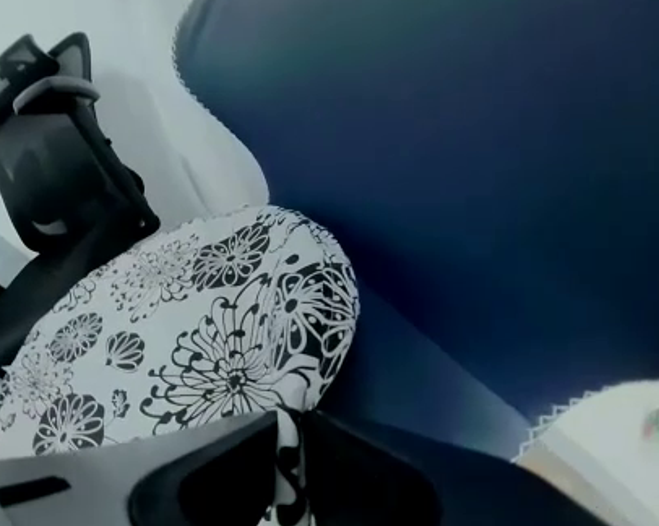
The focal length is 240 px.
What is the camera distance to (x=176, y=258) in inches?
9.49

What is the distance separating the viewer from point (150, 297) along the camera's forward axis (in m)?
0.20

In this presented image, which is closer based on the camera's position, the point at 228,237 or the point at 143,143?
the point at 228,237

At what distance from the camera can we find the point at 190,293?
0.20 metres

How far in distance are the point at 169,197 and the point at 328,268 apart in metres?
0.98

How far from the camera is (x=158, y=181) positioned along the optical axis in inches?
30.98

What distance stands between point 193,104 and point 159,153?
40.1cm

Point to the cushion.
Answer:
(187,322)

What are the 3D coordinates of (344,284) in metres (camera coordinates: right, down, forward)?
(0.009, 0.013, 0.146)

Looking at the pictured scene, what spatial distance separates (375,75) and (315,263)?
4.15 inches

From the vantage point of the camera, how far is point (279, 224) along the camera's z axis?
20.7 centimetres

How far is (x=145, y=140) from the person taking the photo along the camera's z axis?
0.69 m

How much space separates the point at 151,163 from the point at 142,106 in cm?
21.0

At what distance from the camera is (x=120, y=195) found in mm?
499

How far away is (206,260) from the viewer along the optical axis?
229 mm

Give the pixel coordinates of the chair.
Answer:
(44, 177)

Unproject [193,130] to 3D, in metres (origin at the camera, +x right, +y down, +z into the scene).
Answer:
(-0.321, -0.341, 0.522)
